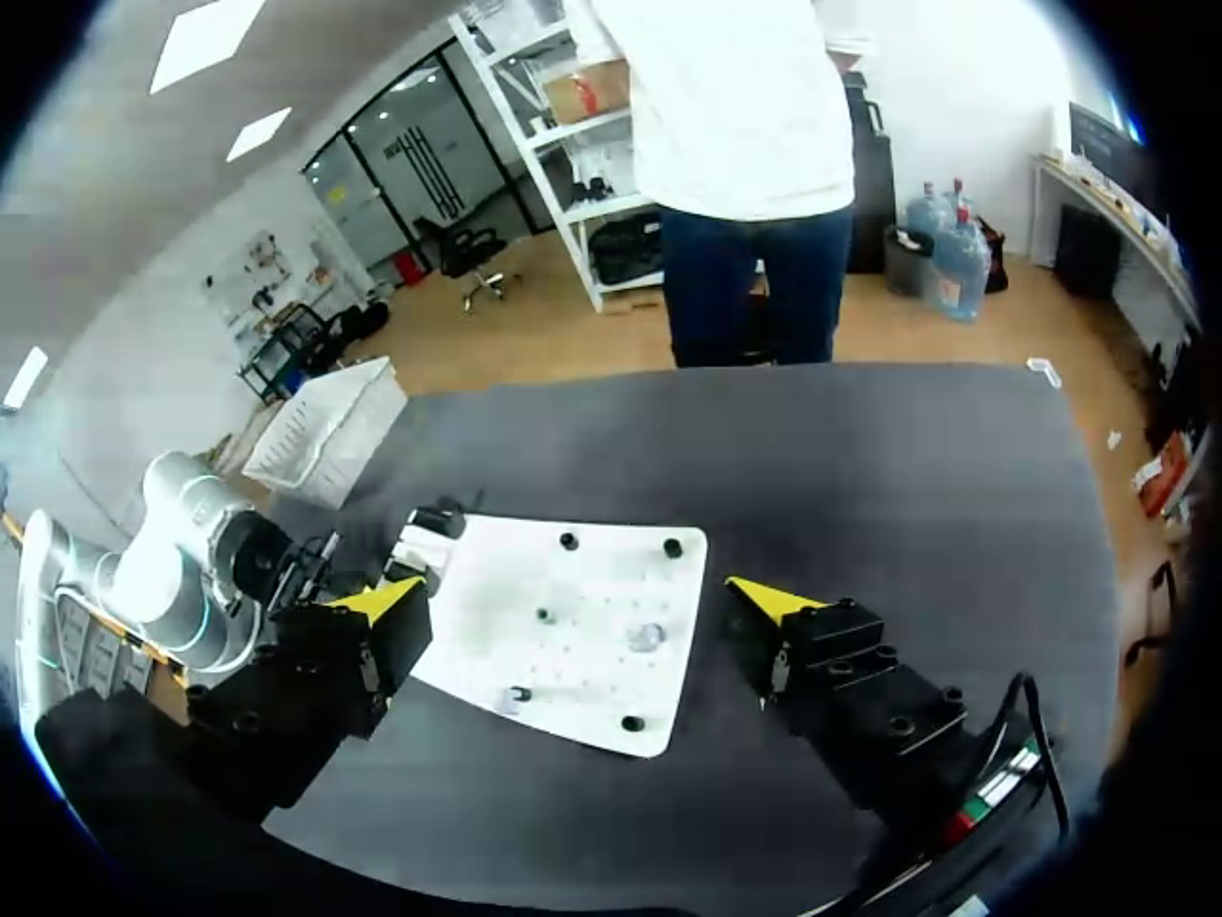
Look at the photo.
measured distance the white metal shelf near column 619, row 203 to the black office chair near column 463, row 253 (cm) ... 133.8
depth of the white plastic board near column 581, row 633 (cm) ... 25.4
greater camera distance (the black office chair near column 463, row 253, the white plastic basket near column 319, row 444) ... black office chair
